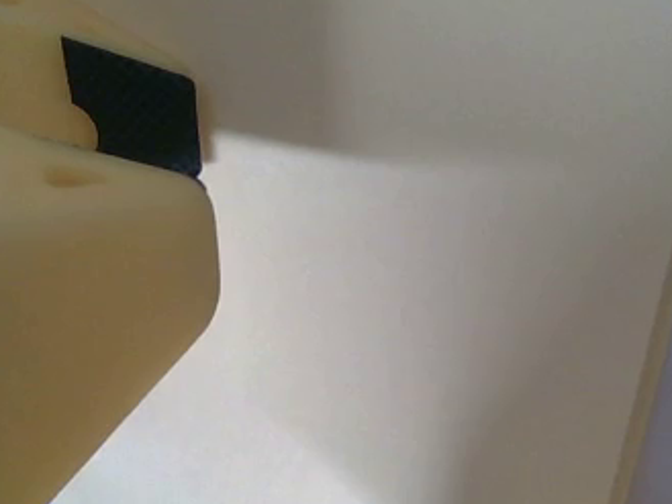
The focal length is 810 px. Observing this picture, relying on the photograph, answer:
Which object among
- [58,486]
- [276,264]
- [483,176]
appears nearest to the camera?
[58,486]

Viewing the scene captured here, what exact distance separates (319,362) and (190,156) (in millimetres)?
32

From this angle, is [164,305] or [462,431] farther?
[462,431]

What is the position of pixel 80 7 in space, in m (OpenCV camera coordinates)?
(-0.033, -0.032, 0.109)

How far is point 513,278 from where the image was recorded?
0.293 ft

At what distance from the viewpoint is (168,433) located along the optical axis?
133 millimetres

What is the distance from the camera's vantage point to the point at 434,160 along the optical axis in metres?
0.09

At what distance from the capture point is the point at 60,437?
67mm

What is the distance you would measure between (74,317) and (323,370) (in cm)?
5.0

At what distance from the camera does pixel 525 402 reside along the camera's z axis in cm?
9.2

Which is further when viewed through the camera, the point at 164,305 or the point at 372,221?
the point at 372,221

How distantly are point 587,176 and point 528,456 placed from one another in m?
0.03

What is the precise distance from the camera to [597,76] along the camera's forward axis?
0.259 ft

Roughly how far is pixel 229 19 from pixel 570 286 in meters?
0.06

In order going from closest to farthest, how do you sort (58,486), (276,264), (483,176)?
(58,486) < (483,176) < (276,264)

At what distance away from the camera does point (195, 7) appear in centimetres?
10.9

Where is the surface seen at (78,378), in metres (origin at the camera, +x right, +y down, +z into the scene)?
(-0.021, 0.010, 0.067)

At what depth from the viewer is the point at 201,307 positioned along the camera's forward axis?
80mm

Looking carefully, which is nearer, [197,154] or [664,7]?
[664,7]

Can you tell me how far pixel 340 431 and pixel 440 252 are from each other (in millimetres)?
32

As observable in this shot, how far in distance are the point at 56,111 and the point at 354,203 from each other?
0.04 m

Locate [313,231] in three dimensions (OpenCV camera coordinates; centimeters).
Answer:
(-0.3, -0.3, 10.5)

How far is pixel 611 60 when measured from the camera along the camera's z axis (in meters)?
0.08
